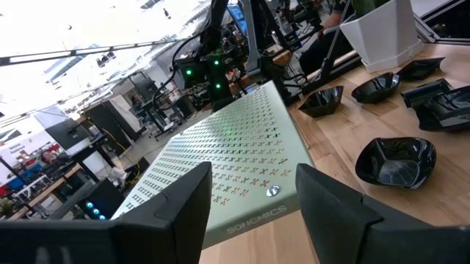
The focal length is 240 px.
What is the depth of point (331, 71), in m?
0.702
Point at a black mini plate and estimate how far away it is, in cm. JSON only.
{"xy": [316, 109], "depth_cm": 55.1}
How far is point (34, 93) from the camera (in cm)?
381.6
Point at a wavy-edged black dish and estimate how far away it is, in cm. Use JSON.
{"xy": [395, 163], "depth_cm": 29.4}
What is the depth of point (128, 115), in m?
4.093
